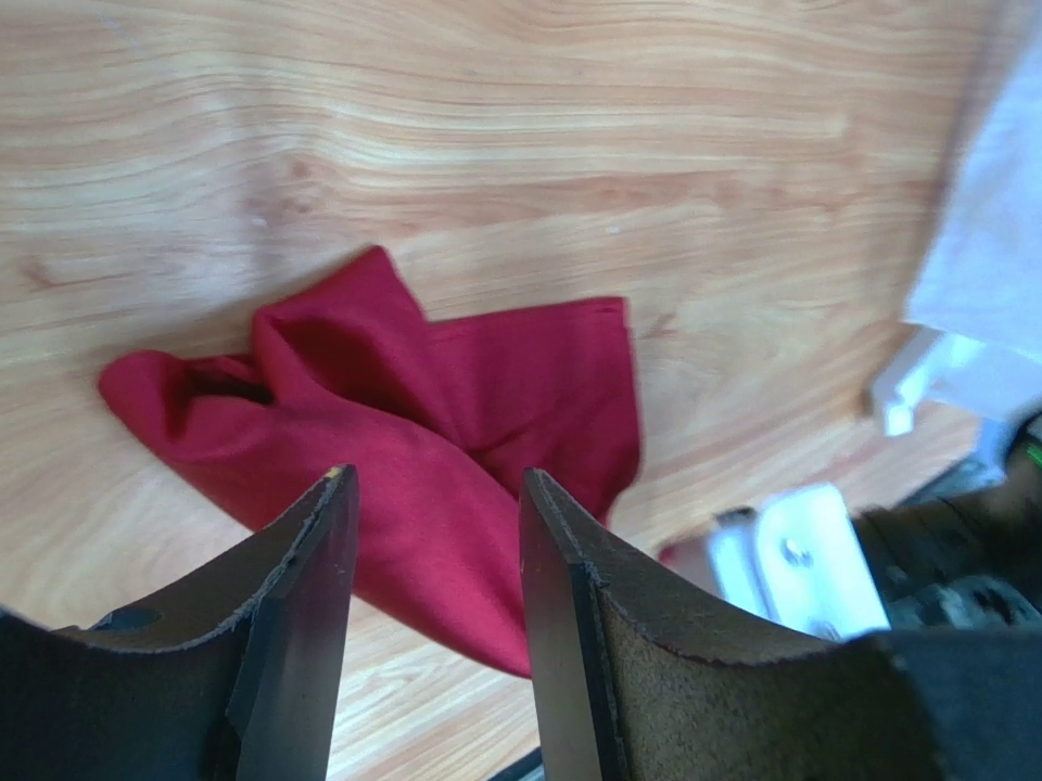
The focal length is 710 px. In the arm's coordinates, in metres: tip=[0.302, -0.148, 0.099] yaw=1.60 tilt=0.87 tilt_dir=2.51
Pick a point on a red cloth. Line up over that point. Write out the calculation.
Red cloth: pixel (454, 402)
Spot straight below the gripper: (283, 410)
Gap right in the image ≈ 0.073 m
Gap up in the image ≈ -0.009 m
Image right, in the arm's axes = (cos(yaw), sin(yaw)) = (cos(1.60), sin(1.60)) = (-0.029, 1.000)
Image up, in the arm's axes = (-sin(yaw), cos(yaw)) = (-1.000, -0.029)
Move = gap right × image right + gap up × image up = 0.073 × (-0.029, 1.000) + (-0.009) × (-1.000, -0.029) = (0.007, 0.073) m
Goal = tip + move = (0.302, -0.148) + (0.007, 0.073) = (0.309, -0.075) m
Distance to move = √(0.007² + 0.073²) = 0.073 m
Lined up already (within 0.02 m)? 0.073 ≥ 0.02, so no
